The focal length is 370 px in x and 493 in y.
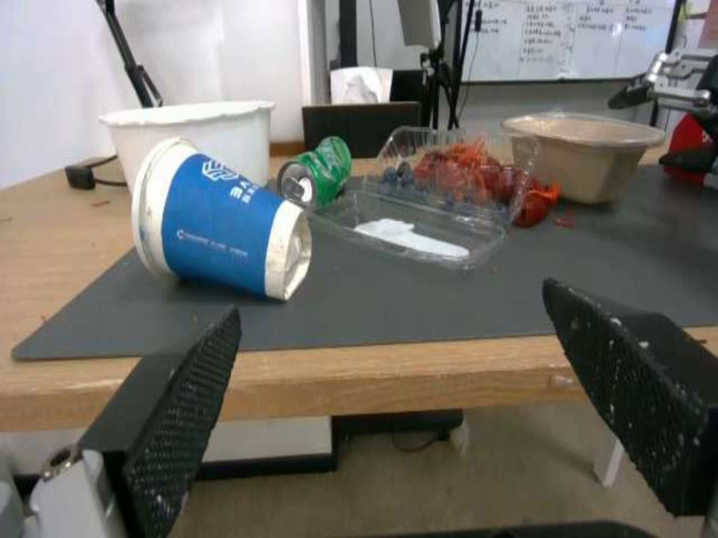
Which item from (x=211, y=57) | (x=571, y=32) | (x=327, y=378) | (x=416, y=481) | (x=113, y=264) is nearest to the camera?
(x=327, y=378)

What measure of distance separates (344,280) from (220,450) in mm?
1016

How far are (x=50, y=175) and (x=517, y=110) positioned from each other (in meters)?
2.801

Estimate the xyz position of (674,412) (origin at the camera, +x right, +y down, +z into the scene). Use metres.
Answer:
(0.061, 0.020, 0.069)

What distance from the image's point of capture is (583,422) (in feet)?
4.132

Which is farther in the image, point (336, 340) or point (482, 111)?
point (482, 111)

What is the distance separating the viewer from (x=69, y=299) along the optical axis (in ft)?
0.990

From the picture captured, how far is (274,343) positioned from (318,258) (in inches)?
4.40

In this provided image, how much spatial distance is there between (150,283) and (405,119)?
53.3 centimetres

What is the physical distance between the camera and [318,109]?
0.685m

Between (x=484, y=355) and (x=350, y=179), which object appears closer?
(x=484, y=355)

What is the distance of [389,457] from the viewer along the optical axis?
1.161 meters

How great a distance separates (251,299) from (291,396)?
0.090 metres

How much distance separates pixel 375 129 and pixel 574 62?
243.7 cm

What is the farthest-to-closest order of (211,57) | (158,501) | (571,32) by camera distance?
(571,32) > (211,57) > (158,501)

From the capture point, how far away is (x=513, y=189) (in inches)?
16.60

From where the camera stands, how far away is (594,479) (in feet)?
3.559

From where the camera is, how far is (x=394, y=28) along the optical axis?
2378mm

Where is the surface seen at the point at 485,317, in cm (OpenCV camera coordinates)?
(9.0, 2.4, 25.7)

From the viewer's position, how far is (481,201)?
1.396 feet

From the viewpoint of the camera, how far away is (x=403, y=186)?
462 mm

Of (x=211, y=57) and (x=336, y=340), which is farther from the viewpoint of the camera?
(x=211, y=57)

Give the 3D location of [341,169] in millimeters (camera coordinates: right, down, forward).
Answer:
(-21, -103, 484)
